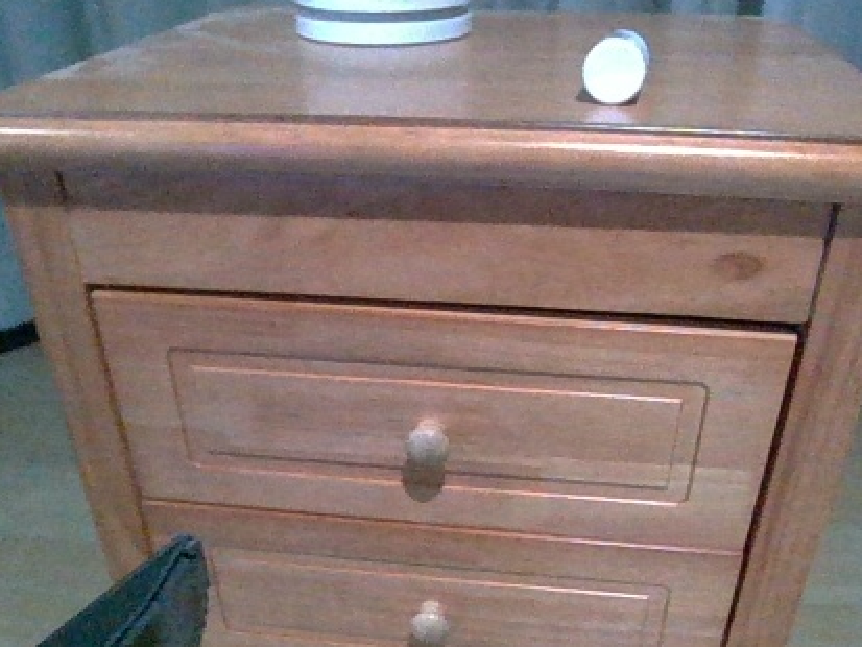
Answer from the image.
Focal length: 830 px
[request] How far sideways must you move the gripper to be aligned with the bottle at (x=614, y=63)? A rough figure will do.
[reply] 6 cm to the right
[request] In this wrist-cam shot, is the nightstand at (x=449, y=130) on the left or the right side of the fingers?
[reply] Left
